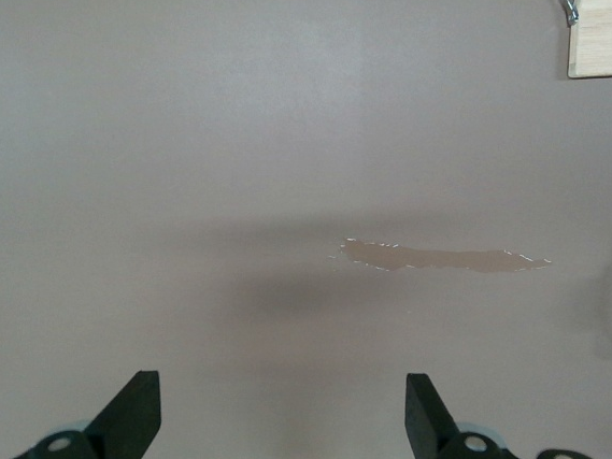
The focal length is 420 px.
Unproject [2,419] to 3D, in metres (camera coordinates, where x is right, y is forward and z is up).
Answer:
(-0.453, 0.627, -0.284)

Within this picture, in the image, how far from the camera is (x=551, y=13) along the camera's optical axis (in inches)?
19.06

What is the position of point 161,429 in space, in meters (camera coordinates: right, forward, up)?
(-0.216, 0.626, -0.299)

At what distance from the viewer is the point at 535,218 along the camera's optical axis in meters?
0.542

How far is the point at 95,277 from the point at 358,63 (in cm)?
44.8

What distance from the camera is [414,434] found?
5.29 inches

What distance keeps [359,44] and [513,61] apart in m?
0.189

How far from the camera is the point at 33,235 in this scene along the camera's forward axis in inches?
22.05

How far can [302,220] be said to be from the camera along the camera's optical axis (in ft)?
1.800

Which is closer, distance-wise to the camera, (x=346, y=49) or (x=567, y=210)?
(x=346, y=49)

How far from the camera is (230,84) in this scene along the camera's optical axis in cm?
51.1

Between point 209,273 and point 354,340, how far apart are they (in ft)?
0.728

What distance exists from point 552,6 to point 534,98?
0.343 feet

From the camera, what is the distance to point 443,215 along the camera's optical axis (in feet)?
1.783

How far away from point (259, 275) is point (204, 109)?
8.95 inches

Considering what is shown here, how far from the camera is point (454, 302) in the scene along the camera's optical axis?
1.873 ft

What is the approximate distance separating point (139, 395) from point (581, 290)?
1.997ft

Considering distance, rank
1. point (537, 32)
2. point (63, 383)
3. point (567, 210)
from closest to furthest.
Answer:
point (537, 32) < point (567, 210) < point (63, 383)

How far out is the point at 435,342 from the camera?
1.919 feet

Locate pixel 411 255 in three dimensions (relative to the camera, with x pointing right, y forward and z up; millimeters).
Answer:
(141, 557, -34)

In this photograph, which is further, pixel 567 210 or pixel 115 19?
pixel 567 210

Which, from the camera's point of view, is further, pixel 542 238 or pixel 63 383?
pixel 63 383

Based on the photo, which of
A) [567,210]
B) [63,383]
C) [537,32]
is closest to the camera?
[537,32]
